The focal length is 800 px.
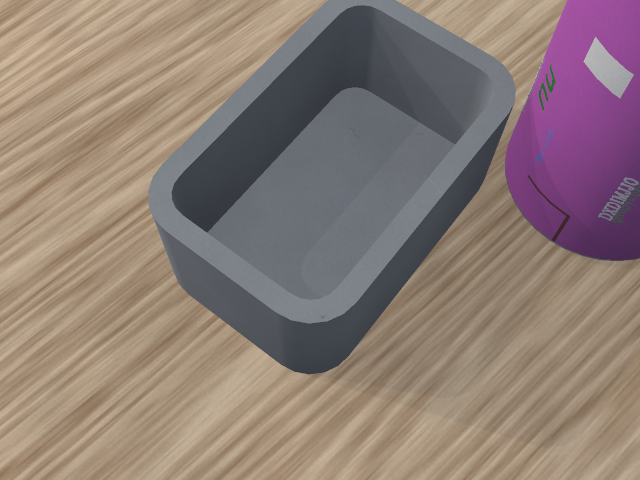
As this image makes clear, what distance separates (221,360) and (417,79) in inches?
4.44

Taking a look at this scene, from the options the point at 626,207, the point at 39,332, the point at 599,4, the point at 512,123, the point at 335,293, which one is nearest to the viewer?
the point at 599,4

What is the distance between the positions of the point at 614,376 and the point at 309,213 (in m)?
0.110

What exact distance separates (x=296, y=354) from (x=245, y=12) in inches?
5.79

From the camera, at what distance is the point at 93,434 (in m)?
0.237

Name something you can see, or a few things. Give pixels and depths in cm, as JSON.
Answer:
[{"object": "tray", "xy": [330, 177], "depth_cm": 27.4}]

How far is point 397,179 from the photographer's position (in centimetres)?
27.4

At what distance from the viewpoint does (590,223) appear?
0.243 metres

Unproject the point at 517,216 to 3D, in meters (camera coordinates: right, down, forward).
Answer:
(0.067, -0.008, 0.272)

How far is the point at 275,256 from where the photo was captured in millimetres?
261

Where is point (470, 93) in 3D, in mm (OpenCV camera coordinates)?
(48, -47, 254)

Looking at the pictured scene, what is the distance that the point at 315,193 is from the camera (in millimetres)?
271

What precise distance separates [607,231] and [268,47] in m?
0.142

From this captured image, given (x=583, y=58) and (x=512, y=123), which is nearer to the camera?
(x=583, y=58)

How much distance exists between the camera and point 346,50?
10.66 inches

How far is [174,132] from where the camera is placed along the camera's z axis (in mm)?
285

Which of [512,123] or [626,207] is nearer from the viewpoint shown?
[626,207]

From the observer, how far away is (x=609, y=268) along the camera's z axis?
0.264m
